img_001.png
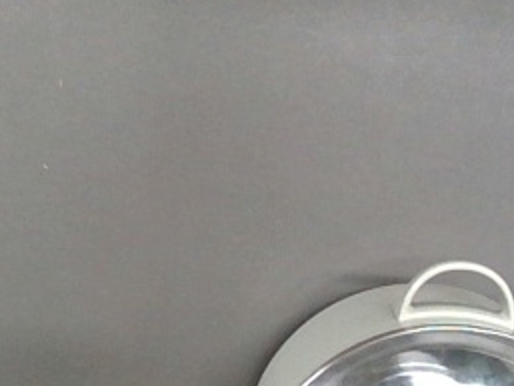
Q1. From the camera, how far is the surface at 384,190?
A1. 58.2 cm.

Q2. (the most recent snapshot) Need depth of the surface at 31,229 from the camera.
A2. 58.4 cm or so.

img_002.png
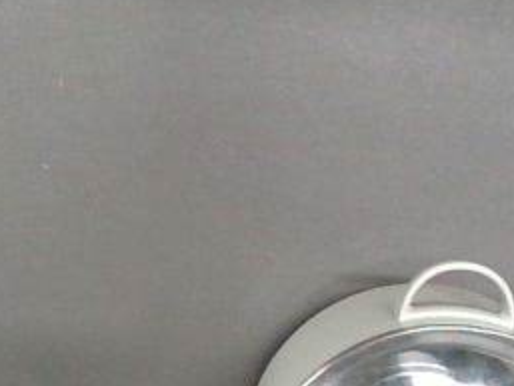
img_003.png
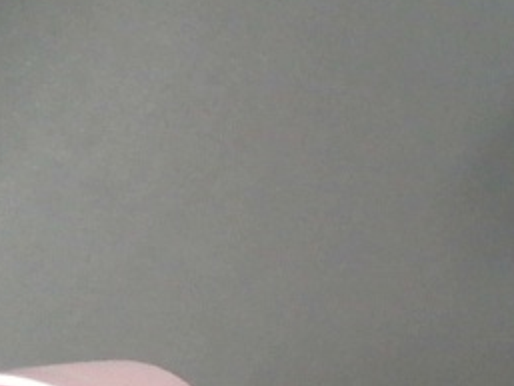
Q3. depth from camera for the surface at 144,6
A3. Roughly 53.5 cm from the viewpoint.

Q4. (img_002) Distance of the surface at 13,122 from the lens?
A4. Looks like 57.9 cm.

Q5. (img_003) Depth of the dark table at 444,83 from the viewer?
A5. About 51.6 cm from the camera.

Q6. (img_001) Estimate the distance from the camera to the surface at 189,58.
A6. I'd estimate 57.6 cm.

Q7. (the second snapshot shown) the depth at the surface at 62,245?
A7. Roughly 58.5 cm from the viewpoint.

